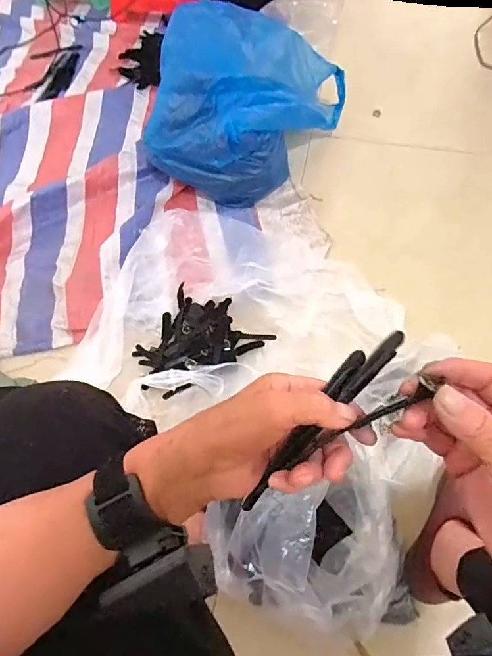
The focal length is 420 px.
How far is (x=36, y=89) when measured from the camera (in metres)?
1.15

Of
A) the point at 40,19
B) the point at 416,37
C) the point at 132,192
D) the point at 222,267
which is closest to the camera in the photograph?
the point at 222,267

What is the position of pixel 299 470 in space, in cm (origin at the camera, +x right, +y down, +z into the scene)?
(3.3, 8.8, 26.1)

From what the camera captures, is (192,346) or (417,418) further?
(192,346)

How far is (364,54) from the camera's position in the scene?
1.11 meters

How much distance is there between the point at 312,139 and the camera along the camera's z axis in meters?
1.03

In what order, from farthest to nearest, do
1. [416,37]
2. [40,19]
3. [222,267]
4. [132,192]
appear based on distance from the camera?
[40,19]
[416,37]
[132,192]
[222,267]

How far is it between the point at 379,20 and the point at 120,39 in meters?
0.72

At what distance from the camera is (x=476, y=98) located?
3.625 ft

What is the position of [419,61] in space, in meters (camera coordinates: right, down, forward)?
(0.464, -0.715, 1.129)

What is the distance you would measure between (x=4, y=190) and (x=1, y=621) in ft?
3.35

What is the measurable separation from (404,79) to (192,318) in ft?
2.86

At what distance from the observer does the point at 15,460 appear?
0.33m

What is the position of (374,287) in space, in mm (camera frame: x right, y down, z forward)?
(265, -83, 870)

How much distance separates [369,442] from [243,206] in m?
0.75

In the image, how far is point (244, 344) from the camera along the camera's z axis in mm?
812

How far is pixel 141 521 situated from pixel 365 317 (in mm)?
666

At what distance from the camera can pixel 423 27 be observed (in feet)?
3.74

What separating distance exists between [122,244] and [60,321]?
0.664ft

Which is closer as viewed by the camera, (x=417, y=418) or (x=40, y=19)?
(x=417, y=418)

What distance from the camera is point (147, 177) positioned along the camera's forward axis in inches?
38.96

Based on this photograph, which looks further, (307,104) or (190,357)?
(307,104)

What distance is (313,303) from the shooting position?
2.751 ft
